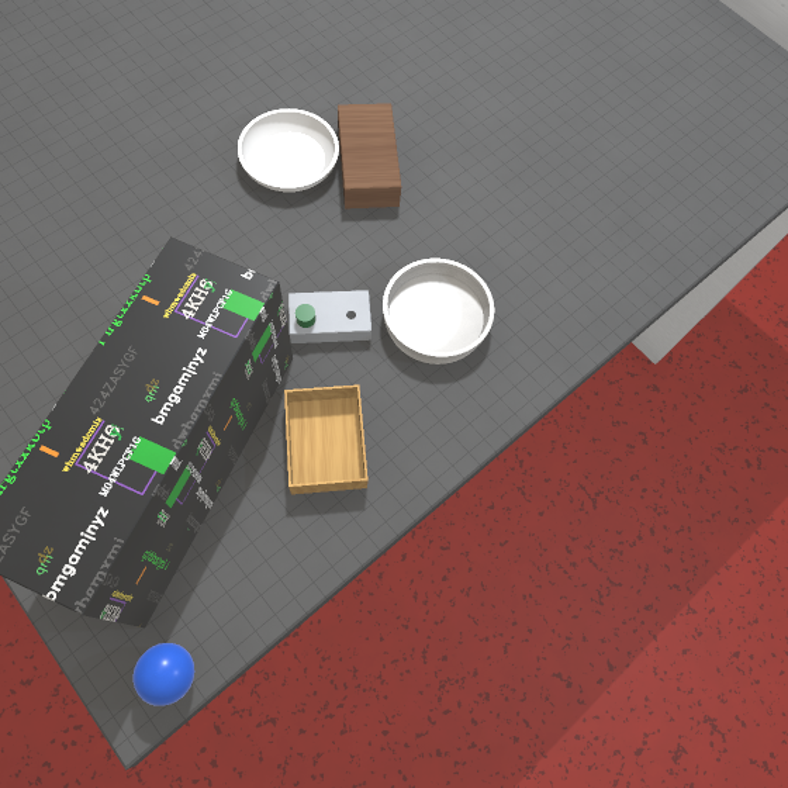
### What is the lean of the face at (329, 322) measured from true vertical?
90 degrees

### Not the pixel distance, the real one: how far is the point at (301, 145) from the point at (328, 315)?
20.0 cm

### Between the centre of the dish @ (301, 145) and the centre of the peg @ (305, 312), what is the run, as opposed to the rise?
18.5 cm

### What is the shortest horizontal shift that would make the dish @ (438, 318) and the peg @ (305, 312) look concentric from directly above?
11.4 cm

